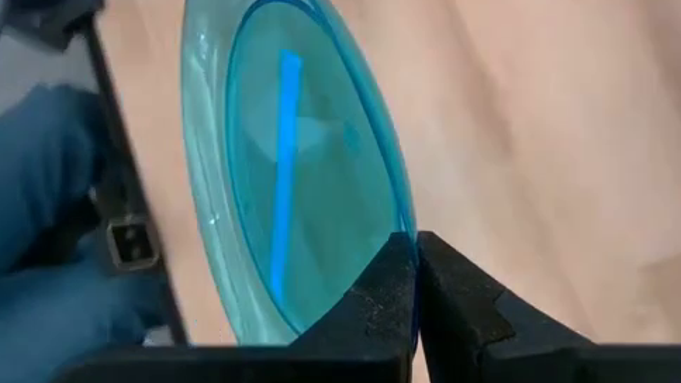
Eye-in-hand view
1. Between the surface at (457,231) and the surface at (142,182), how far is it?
0.308 m.
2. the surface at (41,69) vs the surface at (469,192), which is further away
The surface at (41,69).
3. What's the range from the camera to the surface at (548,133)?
0.322 m.
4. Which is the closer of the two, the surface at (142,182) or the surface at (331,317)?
The surface at (331,317).
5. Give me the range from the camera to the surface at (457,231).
0.348 m.
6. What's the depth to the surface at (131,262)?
0.415 m.
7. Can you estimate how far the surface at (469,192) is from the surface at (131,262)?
0.296 m.
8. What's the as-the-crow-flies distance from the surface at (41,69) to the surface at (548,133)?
1.741 m.
